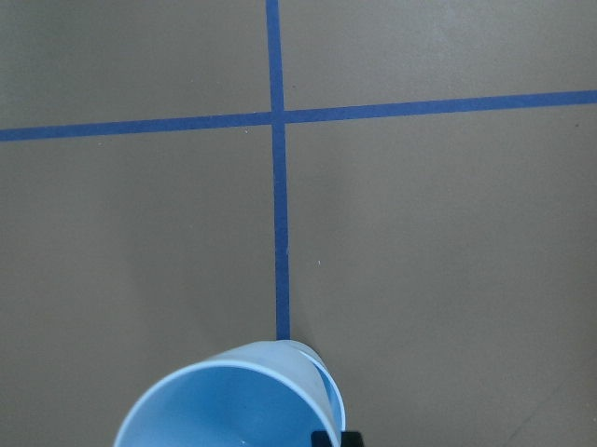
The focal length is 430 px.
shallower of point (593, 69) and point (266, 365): point (266, 365)
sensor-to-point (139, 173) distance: 33.1 cm
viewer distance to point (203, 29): 33.9 cm
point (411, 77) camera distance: 32.3 cm
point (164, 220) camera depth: 32.6 cm
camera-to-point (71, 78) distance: 34.3 cm
